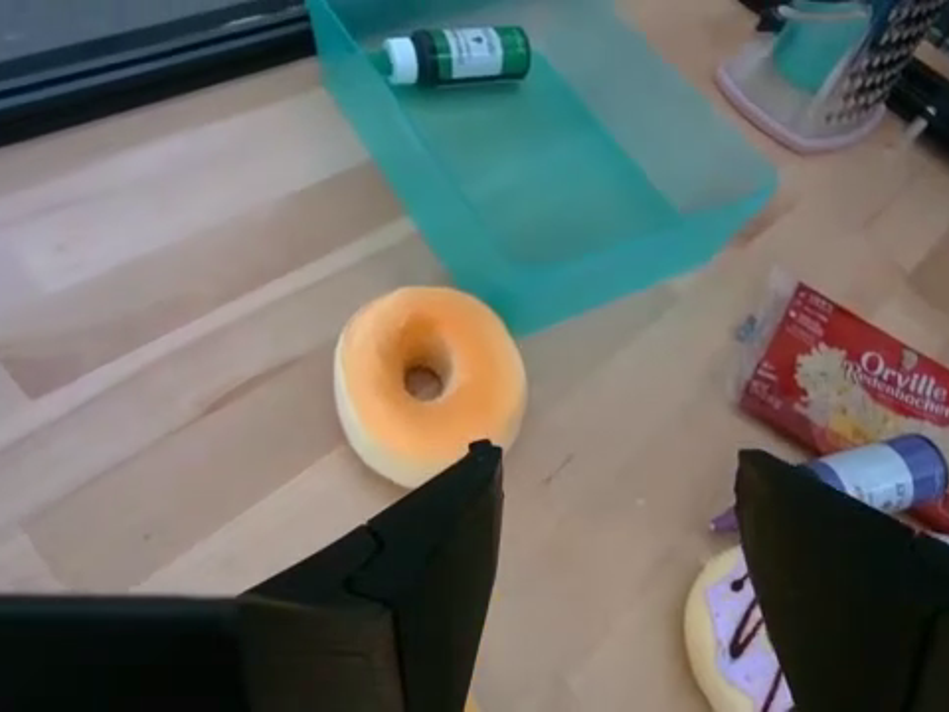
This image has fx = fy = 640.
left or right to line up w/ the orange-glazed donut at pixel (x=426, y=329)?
left

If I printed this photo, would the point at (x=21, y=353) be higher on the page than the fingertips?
yes

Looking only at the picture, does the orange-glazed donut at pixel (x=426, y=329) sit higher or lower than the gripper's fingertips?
higher

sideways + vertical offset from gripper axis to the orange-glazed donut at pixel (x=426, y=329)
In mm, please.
left 71 millimeters / down 31 millimeters

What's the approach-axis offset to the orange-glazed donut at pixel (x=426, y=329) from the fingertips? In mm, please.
approx. 185 millimeters

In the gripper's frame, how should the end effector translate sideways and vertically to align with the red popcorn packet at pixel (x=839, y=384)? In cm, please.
right 15.1 centimeters / down 8.2 centimeters

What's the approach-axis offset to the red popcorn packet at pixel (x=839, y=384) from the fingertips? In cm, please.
approx. 24.6 centimeters

